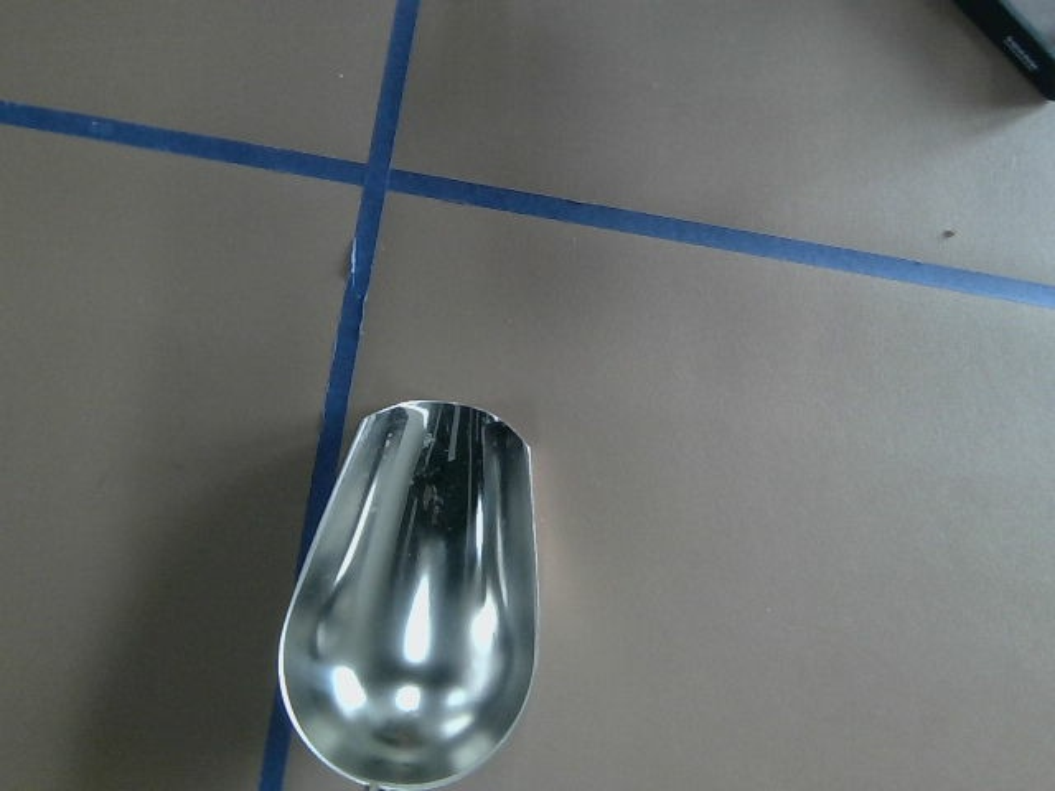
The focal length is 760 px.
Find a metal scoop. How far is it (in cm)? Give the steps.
Pixel: (416, 600)
Edges: (292, 595), (536, 595)
Apparent span = 536 - 292 = 244 px
Real span ≈ 9.6 cm
Depth = focal length × real span / apparent span = 760 × 9.6 / 244 = 29.9 cm
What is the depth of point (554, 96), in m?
0.342
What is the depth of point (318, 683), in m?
0.296
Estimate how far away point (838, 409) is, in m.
0.345
